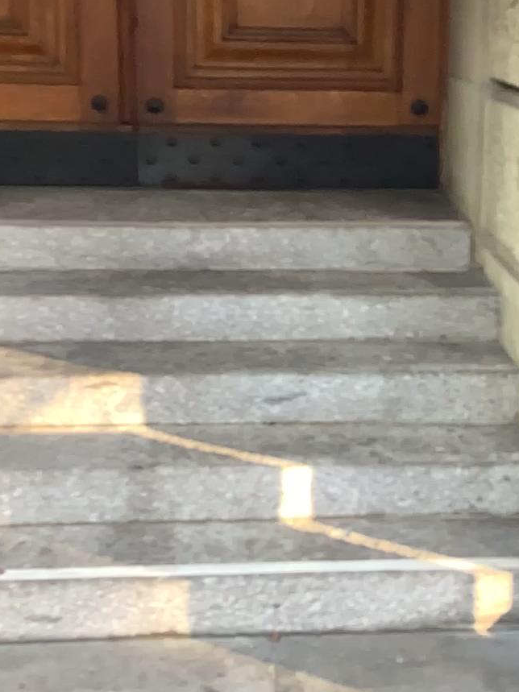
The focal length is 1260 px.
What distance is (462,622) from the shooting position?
316cm

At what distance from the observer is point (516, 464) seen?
3516 millimetres

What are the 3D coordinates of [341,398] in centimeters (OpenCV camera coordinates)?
(24, 15, 371)

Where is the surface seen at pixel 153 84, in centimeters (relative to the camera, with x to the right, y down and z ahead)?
(-40, -98, 472)

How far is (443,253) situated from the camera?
13.8 feet

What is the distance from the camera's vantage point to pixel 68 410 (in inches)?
144

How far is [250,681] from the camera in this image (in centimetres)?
294

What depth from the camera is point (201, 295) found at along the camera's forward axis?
404 centimetres

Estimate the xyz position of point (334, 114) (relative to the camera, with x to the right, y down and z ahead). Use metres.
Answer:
(0.29, -0.88, 4.77)

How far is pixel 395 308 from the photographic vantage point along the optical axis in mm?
3952

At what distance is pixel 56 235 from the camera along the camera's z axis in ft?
14.2

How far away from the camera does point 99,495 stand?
3445mm
